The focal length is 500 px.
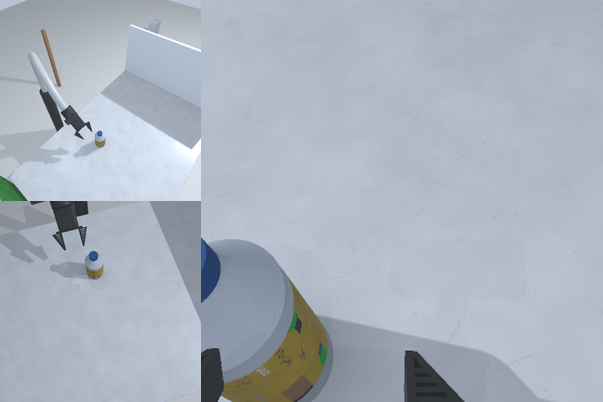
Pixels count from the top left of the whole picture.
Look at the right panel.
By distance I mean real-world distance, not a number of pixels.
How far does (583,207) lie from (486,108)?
0.355 feet

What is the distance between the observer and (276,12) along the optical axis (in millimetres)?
484

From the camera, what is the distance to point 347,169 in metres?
0.37

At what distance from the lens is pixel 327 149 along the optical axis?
1.254 feet

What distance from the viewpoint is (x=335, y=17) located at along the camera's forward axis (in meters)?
0.47

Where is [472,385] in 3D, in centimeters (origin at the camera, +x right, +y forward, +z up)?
(4.0, 27.4, -10.3)

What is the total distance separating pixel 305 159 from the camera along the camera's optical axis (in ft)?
1.24

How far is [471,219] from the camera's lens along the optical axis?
1.094 ft

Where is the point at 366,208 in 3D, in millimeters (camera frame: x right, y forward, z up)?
(-25, 348, -6)

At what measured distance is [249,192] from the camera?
368 millimetres

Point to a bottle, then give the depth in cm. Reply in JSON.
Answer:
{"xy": [232, 318], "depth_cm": 19.7}

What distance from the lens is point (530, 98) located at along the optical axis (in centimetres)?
38.6
